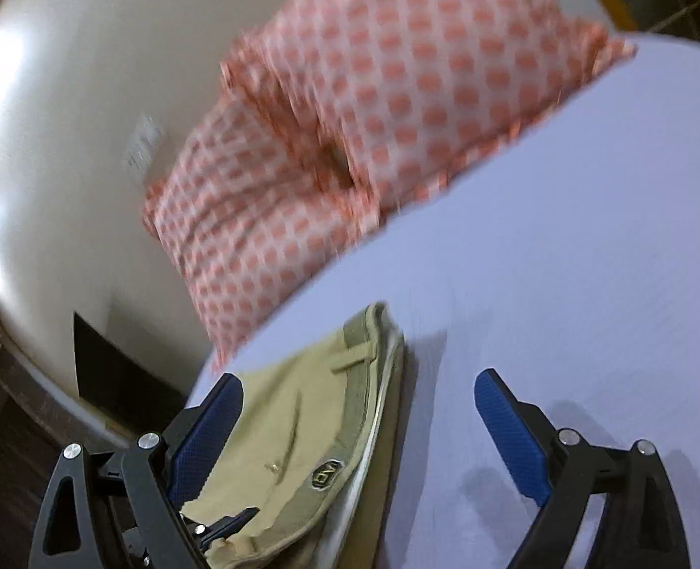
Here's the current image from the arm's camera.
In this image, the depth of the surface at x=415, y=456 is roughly 15.2 cm.
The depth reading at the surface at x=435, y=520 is 11.4 cm.
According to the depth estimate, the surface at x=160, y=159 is 58.6 cm from the camera.
